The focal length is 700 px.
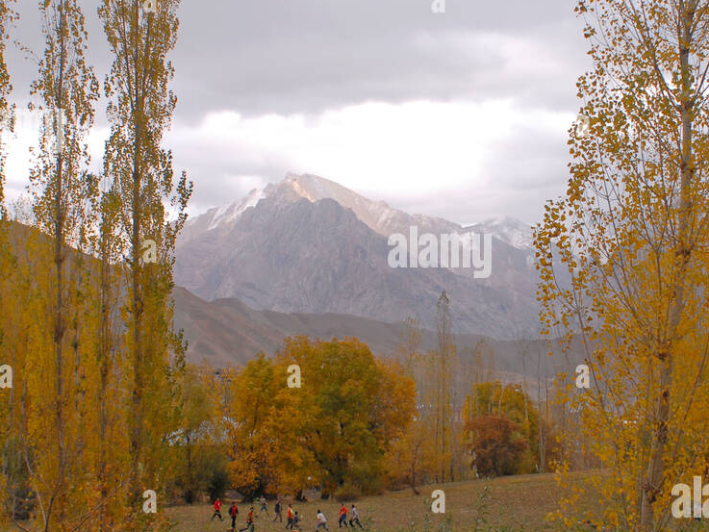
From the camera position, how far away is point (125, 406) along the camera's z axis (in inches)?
747

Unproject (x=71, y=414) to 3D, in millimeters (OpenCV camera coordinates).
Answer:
(-7354, 3935, 19410)

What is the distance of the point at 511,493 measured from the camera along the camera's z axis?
1597 inches

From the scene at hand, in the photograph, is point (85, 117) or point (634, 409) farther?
point (85, 117)

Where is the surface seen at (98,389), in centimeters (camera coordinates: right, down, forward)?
(-736, 362, 2141)

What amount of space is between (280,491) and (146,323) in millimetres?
32453

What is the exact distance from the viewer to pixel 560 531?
39.9 ft

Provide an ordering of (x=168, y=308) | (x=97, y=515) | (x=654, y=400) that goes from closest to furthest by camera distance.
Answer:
(x=654, y=400) → (x=97, y=515) → (x=168, y=308)

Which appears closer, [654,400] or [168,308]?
[654,400]

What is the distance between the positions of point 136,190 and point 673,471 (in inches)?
499

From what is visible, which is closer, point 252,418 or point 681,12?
point 681,12

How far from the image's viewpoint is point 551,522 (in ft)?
29.2

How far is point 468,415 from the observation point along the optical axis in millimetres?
63617

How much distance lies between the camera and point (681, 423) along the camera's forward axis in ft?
25.0

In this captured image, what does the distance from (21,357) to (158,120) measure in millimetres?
10695

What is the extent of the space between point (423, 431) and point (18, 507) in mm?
30085

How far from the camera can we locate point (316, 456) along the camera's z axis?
4858cm

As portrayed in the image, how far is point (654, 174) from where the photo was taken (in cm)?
786

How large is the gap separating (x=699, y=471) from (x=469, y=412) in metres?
57.8

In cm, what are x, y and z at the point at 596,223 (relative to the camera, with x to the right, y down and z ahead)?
(286, -50, 801)

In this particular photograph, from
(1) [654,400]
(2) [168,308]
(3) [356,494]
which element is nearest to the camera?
(1) [654,400]

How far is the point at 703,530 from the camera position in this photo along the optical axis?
9339mm

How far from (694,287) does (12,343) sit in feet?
74.0
